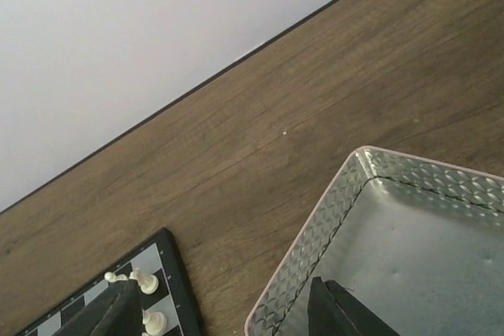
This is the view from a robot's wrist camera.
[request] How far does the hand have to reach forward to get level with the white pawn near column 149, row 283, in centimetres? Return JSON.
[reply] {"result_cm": 22.0}
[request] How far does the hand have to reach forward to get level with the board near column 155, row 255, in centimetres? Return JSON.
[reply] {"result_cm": 25.5}
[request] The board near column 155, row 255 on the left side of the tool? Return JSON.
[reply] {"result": true}
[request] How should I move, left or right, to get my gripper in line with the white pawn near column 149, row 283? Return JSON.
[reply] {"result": "left"}
